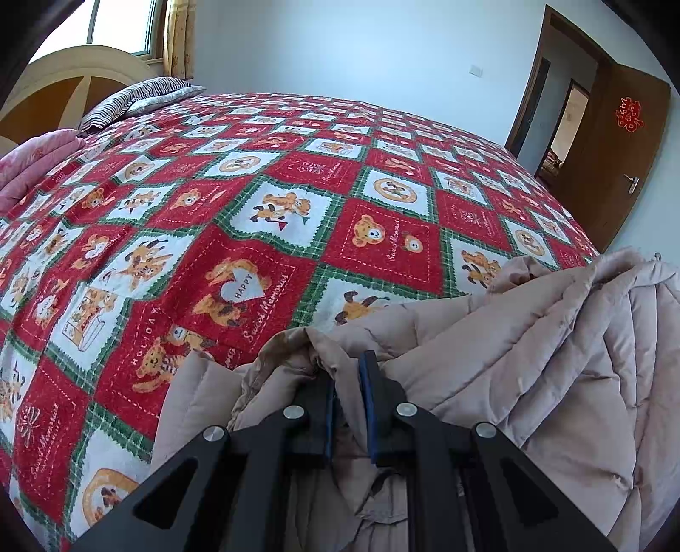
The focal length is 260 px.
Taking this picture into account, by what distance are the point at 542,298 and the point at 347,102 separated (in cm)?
99.4

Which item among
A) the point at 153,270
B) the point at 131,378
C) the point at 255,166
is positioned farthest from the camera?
the point at 255,166

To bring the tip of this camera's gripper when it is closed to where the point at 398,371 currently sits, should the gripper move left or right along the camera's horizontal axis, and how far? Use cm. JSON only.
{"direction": "right", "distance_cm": 2.6}

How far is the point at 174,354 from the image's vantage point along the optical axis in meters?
0.11

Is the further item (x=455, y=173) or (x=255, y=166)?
(x=455, y=173)

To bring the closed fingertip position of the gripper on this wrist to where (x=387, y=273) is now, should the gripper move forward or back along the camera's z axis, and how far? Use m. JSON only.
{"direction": "forward", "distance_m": 0.050}

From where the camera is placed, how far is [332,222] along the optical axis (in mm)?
205

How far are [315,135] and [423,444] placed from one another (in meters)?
0.43

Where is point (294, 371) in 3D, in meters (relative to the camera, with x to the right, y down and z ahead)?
(-0.021, 0.034, 0.107)

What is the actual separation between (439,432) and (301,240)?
15.4 cm

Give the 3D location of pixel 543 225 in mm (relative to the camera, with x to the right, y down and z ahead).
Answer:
(317, -106, 315)

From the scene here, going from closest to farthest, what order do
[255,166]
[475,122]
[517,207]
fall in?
[255,166] → [517,207] → [475,122]

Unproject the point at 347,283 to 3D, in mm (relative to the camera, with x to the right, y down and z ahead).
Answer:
(3, -5, 167)

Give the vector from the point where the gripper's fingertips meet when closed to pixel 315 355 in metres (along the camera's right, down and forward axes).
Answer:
(-0.012, -0.008, -0.021)

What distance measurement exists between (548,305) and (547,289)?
0.046 ft

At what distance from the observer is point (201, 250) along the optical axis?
155mm

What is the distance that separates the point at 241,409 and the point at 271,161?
0.26 meters

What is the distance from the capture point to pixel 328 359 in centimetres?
10.4

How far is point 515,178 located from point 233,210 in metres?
0.59

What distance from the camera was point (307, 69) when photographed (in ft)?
4.27

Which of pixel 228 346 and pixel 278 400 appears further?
pixel 228 346

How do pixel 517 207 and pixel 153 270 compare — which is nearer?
pixel 153 270

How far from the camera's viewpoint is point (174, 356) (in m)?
0.11

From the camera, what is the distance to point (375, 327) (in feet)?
0.44

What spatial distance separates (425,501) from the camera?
4.2 cm

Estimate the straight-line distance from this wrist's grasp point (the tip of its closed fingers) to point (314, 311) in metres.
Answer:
0.03

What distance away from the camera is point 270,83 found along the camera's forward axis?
1.37 metres
